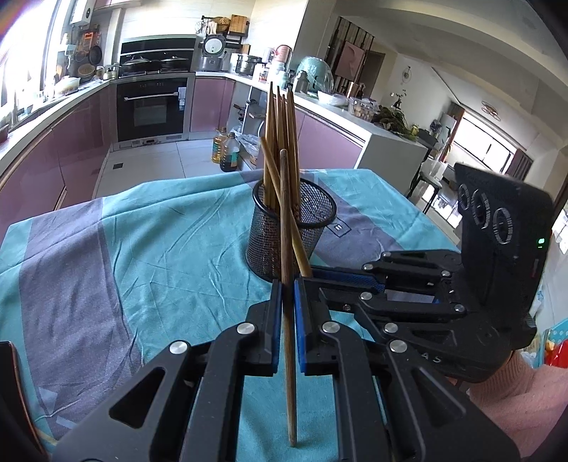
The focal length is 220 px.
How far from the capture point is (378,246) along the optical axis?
351 millimetres

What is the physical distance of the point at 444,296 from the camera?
4.38 inches

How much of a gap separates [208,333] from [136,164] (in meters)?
2.017

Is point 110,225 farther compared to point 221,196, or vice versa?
point 221,196

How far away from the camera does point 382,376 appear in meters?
0.060

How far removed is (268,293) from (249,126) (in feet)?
5.656

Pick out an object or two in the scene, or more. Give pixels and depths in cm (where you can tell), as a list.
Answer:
- oven (153, 106): 163.1 cm
- black mesh cup (264, 243)
- crowded counter (337, 103): 102.2 cm

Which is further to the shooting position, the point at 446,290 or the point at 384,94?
the point at 384,94

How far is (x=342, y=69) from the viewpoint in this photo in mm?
2924

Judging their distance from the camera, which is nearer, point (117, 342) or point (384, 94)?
point (117, 342)

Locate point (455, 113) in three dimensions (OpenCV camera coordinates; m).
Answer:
(4.833, -3.303, 4.133)

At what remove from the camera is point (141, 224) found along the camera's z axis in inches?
9.74

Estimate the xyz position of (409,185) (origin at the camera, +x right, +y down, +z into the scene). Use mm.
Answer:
(741, -266, 1150)

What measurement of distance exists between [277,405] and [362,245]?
0.268 metres

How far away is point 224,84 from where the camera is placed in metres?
1.849

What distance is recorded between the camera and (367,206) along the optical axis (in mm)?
441

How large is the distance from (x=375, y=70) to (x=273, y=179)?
4.635 m

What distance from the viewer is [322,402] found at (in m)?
0.157
